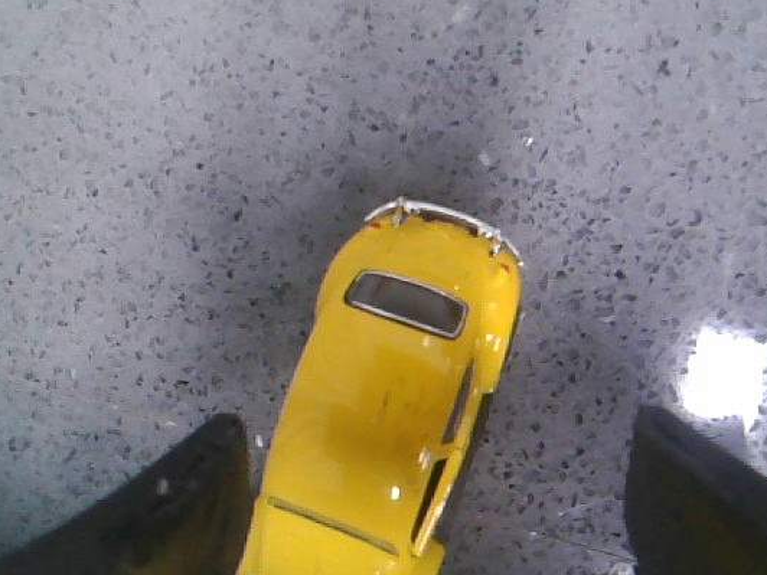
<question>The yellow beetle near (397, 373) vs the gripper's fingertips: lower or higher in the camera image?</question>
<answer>higher</answer>
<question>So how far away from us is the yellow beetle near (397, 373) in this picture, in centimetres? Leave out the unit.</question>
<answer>13.9</answer>
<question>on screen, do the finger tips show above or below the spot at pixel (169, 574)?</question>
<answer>above</answer>
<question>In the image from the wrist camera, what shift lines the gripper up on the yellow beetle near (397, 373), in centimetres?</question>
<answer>0.6 left, then 0.8 up</answer>
